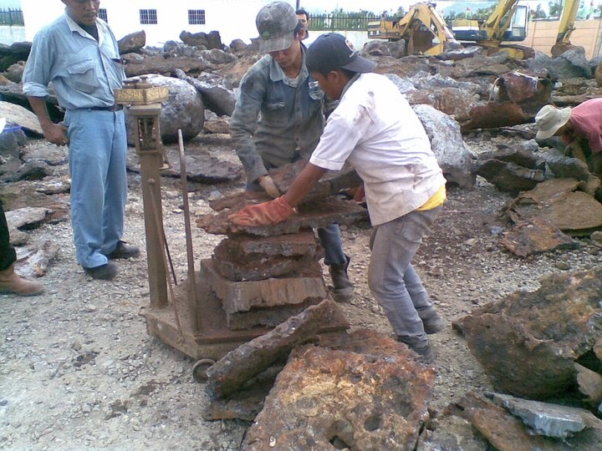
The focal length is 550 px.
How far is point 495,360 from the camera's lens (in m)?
2.79

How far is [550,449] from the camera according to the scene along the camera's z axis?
2227 mm

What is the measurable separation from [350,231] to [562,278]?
2.43 metres

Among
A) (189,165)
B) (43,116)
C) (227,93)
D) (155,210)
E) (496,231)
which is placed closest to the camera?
(155,210)

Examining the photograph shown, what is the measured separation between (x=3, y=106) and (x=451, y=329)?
740 cm

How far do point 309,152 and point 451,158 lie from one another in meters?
2.93

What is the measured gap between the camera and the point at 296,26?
10.5 ft

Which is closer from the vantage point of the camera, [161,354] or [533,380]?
[533,380]

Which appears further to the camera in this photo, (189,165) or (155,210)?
(189,165)

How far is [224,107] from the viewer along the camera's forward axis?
8.24 metres

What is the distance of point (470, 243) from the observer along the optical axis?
5.02m

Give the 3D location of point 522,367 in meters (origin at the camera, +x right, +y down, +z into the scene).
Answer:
(1.08, 0.69, 2.67)

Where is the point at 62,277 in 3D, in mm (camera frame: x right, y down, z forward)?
(-1858, 407, 4266)

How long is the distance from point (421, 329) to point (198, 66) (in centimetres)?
1227

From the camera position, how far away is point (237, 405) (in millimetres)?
2689

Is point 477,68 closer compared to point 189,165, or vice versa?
point 189,165

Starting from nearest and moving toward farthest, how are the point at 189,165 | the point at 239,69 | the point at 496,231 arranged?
the point at 496,231 < the point at 189,165 < the point at 239,69

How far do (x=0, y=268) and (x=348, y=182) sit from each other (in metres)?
2.54

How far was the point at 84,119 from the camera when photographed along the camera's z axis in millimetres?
3963

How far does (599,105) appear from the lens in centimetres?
516

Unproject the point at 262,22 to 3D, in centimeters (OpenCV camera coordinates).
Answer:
(-22, -115, 311)

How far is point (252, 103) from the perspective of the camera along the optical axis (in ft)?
11.4

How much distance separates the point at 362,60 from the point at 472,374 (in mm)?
1850
